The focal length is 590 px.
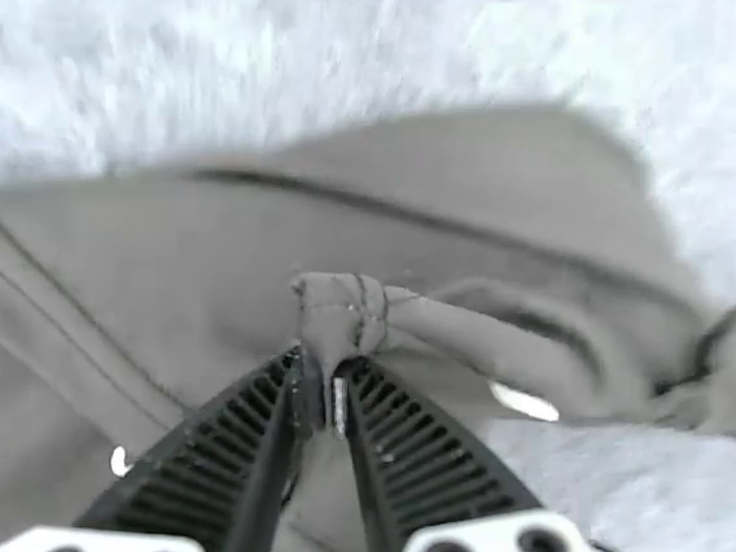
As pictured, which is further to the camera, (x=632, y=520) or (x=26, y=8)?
(x=632, y=520)

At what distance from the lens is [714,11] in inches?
11.13

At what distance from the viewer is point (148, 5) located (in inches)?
6.65

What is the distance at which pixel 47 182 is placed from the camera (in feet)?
0.518

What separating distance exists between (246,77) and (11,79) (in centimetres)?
6.5

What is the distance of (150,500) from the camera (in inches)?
3.28

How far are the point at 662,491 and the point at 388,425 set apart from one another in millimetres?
219

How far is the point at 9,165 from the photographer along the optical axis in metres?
0.156

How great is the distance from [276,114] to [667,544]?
24.9 centimetres

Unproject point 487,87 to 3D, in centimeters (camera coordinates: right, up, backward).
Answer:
(4.5, 7.1, -22.2)

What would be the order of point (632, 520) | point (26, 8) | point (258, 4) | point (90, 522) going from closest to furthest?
point (90, 522)
point (26, 8)
point (258, 4)
point (632, 520)

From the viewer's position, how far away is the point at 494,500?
85 mm

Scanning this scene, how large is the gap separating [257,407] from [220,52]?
11.8cm

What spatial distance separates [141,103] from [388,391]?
11.4 cm

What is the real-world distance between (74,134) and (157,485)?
116mm

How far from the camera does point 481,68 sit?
0.221 metres

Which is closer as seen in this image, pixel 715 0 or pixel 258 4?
pixel 258 4

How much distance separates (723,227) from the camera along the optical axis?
11.50 inches

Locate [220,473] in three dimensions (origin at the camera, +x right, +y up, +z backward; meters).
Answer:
(-0.022, -0.030, -0.090)

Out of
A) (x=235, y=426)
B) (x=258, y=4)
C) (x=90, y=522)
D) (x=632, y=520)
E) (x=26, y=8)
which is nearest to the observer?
(x=90, y=522)

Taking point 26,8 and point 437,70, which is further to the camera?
point 437,70

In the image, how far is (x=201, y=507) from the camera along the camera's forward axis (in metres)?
0.084

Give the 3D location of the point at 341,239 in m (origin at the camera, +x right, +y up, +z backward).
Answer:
(-0.008, 0.012, -0.187)
